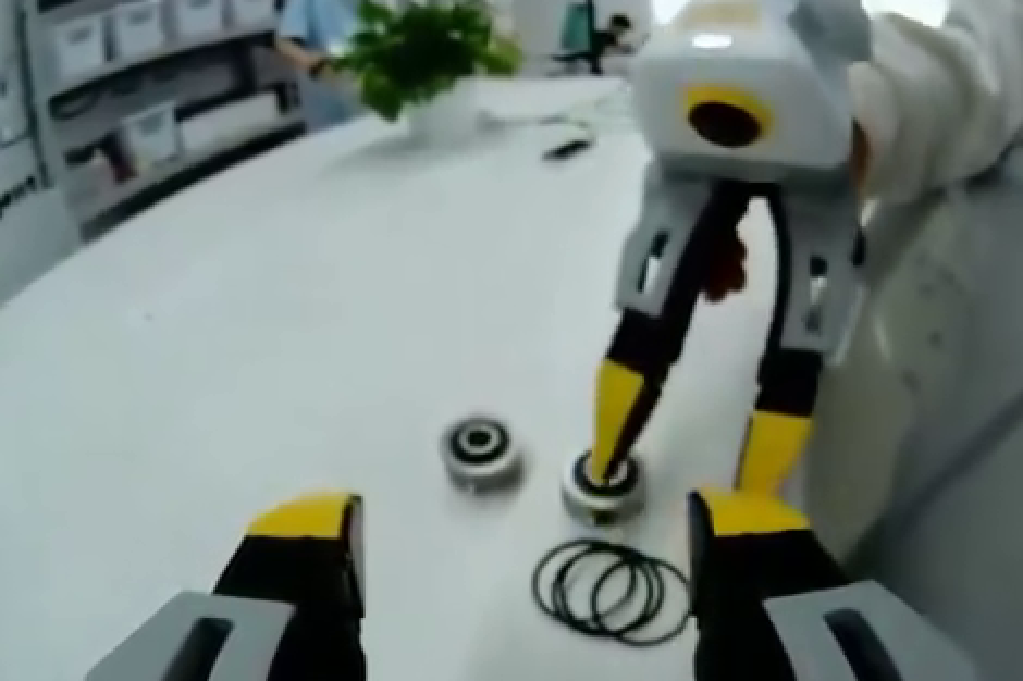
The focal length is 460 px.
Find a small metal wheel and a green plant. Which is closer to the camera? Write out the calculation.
Small metal wheel: pixel (484, 460), depth: about 21.5 cm
Green plant: pixel (410, 53), depth: about 75.3 cm
Compare the depths: 21.5 < 75.3
Closer to the camera: small metal wheel
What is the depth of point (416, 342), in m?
0.331
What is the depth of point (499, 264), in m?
0.427
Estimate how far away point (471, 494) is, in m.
0.216
